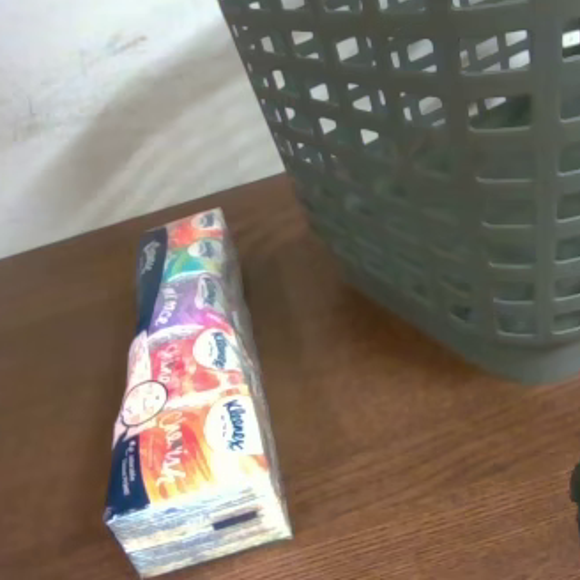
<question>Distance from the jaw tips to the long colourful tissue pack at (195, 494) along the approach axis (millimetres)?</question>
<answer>About 105 millimetres, forward only.</answer>
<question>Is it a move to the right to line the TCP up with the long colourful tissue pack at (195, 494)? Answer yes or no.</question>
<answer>no</answer>
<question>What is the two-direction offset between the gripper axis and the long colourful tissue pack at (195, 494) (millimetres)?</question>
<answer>Move 43 millimetres left and 124 millimetres down.</answer>
